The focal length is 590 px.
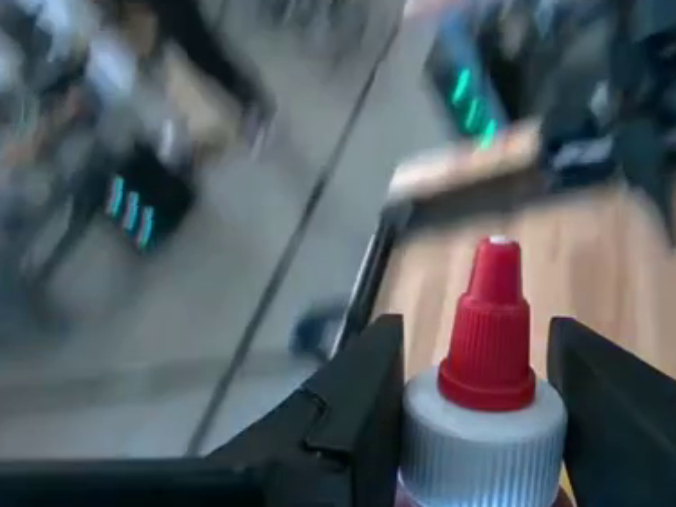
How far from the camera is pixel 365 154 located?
318.6 cm

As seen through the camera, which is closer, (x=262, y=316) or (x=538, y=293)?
(x=538, y=293)

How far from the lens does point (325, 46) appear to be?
15.745 ft

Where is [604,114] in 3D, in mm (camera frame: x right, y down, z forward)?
(164, -86, 336)

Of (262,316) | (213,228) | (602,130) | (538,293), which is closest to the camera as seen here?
(602,130)

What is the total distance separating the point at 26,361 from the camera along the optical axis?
3.574m

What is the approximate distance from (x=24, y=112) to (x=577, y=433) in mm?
4168

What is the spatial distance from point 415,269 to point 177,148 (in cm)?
395.1

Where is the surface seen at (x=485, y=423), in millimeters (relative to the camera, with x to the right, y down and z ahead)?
(21, 25, 82)

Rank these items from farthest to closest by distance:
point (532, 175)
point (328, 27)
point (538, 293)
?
point (328, 27)
point (532, 175)
point (538, 293)

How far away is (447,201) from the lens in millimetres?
785

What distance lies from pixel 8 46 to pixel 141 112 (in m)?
0.830

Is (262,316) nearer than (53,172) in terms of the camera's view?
Yes

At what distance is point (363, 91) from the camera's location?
3876mm

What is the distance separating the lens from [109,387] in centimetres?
286.3

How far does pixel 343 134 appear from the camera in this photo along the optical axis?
3534 mm

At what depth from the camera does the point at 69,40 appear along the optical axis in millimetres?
4049

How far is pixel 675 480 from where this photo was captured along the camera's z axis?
0.193 ft

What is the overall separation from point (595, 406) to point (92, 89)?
14.144ft

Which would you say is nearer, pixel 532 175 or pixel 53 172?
pixel 532 175

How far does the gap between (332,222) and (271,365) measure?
0.816 meters

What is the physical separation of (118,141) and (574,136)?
3.923 metres

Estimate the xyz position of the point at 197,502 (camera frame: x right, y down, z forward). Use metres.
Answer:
(-0.008, 0.015, 0.037)
